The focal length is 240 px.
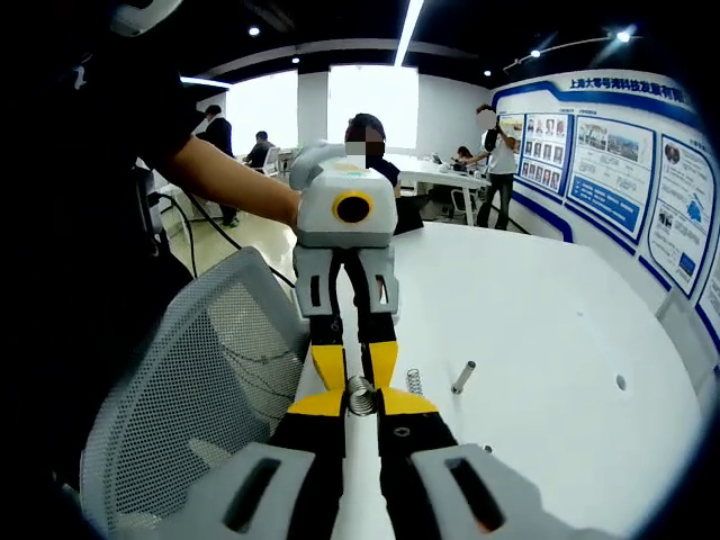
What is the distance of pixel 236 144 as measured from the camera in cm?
413.0

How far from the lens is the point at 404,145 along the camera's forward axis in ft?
13.371

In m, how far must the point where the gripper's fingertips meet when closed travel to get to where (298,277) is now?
0.095

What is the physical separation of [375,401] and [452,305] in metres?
0.352

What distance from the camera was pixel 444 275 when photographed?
0.513 metres

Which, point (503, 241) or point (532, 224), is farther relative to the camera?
point (532, 224)

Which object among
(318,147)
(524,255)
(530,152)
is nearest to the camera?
(318,147)

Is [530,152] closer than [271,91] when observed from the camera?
Yes

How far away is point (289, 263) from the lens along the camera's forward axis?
2107mm

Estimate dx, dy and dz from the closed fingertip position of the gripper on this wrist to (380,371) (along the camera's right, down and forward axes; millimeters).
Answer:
(6, -3, 16)

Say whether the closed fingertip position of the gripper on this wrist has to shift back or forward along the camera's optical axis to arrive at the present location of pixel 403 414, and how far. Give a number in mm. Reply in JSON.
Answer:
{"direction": "back", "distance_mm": 46}

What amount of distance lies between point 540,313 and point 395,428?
49.1 centimetres

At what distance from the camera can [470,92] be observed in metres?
3.261

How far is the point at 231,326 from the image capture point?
25.3 centimetres

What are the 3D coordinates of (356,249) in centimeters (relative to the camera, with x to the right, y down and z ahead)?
(-0.7, -2.4, 19.7)

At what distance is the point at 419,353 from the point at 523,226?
3.638m

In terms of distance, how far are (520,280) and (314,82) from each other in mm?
5041

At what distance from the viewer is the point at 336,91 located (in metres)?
3.546

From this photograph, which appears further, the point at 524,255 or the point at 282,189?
the point at 524,255

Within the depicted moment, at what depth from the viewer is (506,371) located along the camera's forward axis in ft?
0.959

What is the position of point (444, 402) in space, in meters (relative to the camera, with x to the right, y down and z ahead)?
(0.103, 0.158, 0.261)

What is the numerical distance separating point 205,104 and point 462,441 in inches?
261.75

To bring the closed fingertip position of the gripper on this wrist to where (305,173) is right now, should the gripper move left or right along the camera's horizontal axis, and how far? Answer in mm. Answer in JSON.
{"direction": "left", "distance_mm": 49}

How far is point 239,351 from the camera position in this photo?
0.258m

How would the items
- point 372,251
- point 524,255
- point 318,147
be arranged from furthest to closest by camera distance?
point 524,255 > point 372,251 > point 318,147

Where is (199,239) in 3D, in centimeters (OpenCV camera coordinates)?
(-223.6, -53.2, 264.2)

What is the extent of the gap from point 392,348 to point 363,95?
4926 millimetres
